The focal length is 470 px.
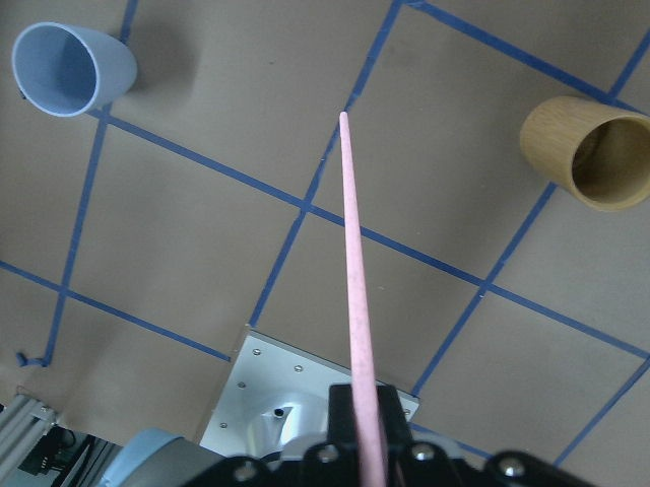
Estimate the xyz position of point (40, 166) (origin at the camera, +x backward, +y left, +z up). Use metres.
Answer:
(-0.552, 0.336, 0.090)

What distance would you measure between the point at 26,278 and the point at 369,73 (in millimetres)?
503

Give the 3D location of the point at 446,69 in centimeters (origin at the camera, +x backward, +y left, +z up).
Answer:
(-47.8, -12.1, 17.6)

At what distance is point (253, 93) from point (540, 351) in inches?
18.36

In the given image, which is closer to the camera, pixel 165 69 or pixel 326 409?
pixel 165 69

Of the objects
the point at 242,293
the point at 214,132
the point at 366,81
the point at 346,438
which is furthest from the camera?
the point at 242,293

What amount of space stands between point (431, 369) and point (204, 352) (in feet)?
0.991

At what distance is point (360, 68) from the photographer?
0.483 metres

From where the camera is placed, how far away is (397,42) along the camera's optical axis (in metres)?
0.471

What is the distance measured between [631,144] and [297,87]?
321 millimetres

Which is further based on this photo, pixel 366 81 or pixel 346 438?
pixel 366 81

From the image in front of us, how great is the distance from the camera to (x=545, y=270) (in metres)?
0.553

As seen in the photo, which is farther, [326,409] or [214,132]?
[326,409]

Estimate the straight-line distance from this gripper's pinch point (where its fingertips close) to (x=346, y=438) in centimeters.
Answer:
3.9

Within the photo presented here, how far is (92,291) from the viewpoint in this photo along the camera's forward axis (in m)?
0.613

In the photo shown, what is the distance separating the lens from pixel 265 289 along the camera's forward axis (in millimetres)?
591

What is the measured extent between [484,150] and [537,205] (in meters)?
0.089

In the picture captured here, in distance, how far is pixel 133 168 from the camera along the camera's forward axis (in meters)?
0.544

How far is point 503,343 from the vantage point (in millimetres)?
595

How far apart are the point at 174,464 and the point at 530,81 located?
500mm

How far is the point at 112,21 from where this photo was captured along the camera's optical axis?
19.16 inches

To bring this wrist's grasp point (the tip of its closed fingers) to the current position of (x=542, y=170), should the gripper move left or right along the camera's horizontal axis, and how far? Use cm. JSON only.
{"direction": "right", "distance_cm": 19.6}

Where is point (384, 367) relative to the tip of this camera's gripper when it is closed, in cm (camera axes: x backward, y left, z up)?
(-46.3, -6.4, -10.6)

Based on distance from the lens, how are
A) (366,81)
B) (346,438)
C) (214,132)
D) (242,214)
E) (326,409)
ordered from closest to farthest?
(346,438), (366,81), (214,132), (242,214), (326,409)

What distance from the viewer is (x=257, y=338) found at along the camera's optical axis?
60.9cm

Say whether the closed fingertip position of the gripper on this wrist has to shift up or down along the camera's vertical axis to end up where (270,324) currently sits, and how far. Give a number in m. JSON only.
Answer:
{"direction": "down", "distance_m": 0.047}

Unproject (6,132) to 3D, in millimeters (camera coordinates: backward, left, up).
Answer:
(-539, 368, 128)
